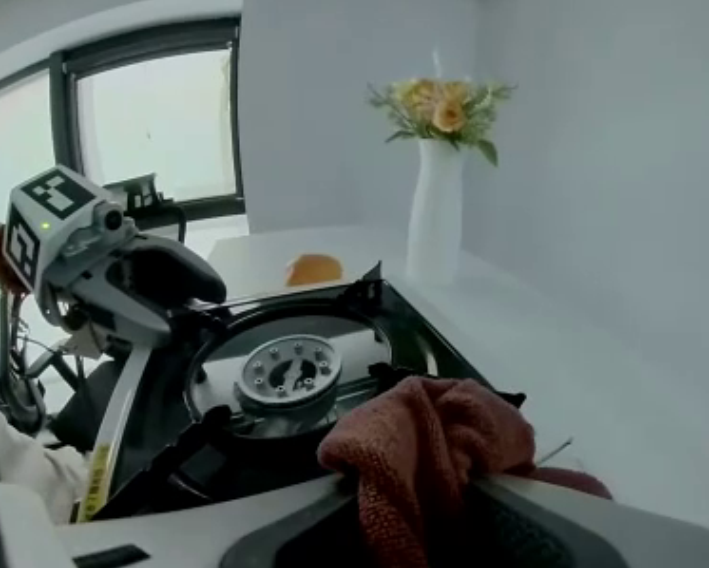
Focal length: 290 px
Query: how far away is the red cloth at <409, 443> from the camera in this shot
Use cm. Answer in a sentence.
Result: Seen from the camera, the red cloth at <409, 443> lies at a depth of 8.8 centimetres.
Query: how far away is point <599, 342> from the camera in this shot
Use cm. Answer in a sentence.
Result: Seen from the camera, point <599, 342> lies at a depth of 31.6 centimetres.
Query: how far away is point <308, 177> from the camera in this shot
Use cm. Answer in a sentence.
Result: Seen from the camera, point <308, 177> lies at a depth of 126.3 centimetres.
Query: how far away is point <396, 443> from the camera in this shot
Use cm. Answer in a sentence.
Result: Seen from the camera, point <396, 443> lies at a depth of 8.7 centimetres.
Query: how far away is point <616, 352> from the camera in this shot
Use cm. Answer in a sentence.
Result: Seen from the camera, point <616, 352> lies at a depth of 29.3 centimetres.
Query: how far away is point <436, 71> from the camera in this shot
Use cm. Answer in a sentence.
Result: Seen from the camera, point <436, 71> lies at a depth of 115.2 centimetres.
